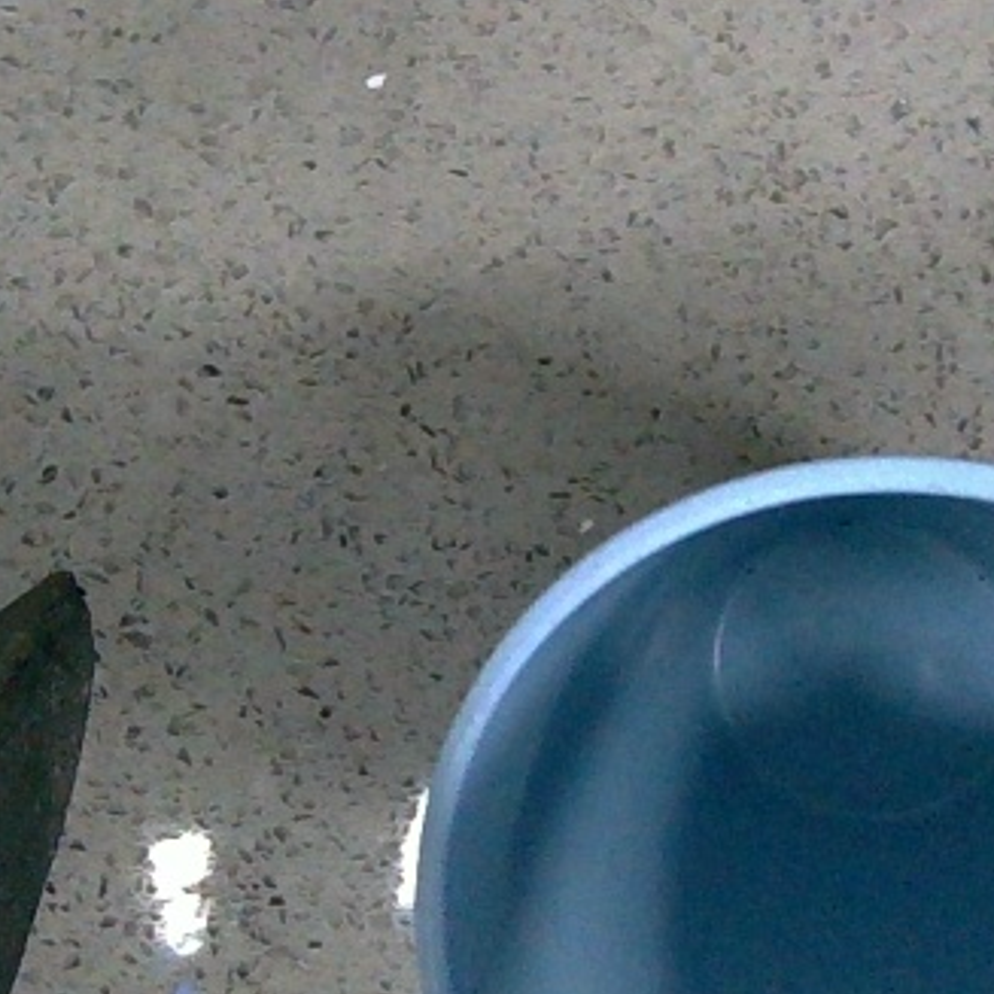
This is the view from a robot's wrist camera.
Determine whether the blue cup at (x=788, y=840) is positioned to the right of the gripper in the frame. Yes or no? yes
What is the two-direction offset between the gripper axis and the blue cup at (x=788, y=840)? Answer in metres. right: 0.033 m; down: 0.071 m
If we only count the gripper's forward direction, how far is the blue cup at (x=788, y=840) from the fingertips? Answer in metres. 0.038 m
